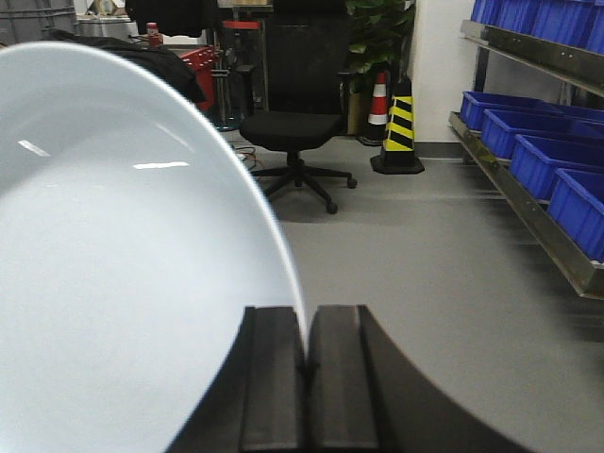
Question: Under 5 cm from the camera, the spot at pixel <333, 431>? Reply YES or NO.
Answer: NO

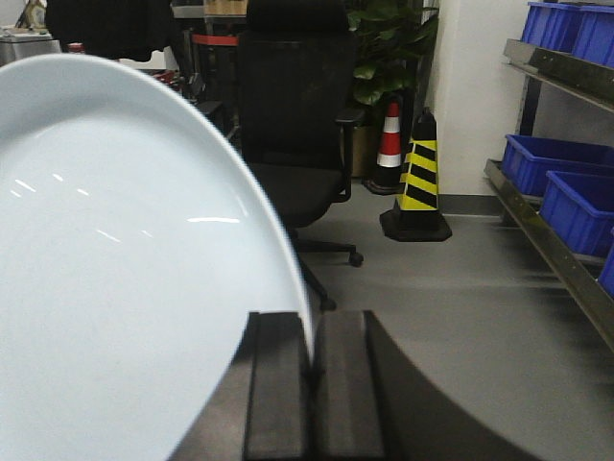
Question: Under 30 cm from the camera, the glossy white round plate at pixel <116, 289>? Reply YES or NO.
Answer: YES

